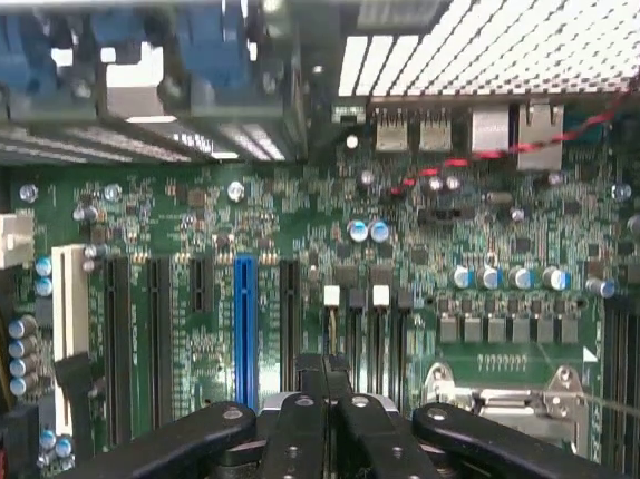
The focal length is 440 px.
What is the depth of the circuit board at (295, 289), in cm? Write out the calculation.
Actual size ≈ 24.4 cm
Edges: (89, 307), (619, 261)
Apparent size = sqrt((619 - 89)^2 + (307 - 261)^2) = 532 px
Distance from the camera = focal length * actual size / apparent size = 440 * 24.4 / 532 = 20.2 cm
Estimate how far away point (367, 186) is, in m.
0.194
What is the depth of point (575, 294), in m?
0.194
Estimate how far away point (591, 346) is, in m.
0.195
